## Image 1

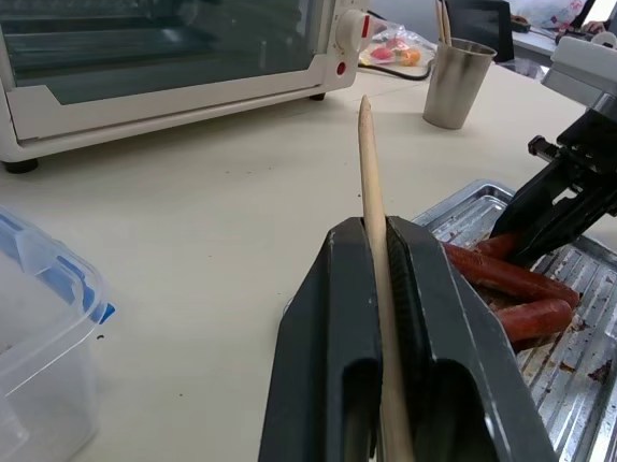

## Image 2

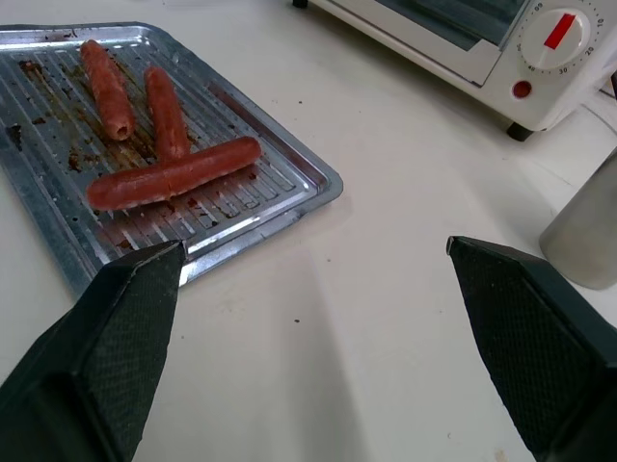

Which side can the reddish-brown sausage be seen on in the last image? Left.
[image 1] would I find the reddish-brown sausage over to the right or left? Right.
